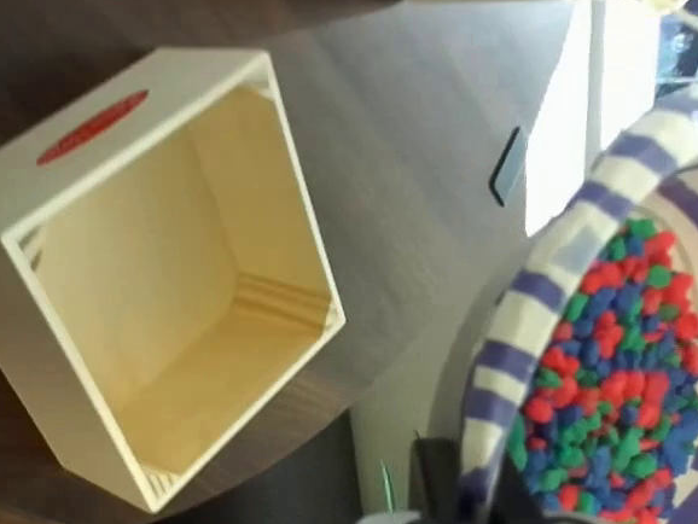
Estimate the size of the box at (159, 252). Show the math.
True span ≈ 14.2 cm
Opposite edges: (66, 106), (260, 411)
Apparent span = √((260 − 66)² + (411 − 106)²) = 361 px
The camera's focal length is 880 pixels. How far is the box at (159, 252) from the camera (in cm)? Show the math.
Depth = focal length × true span / apparent span = 880 × 14.2 / 361 = 34.6 cm
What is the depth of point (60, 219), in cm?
34.8
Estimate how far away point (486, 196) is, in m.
0.585
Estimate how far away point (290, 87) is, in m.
0.437
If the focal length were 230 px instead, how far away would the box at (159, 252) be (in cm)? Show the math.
Depth = focal length × true span / apparent span = 230 × 14.2 / 361 = 9.0 cm
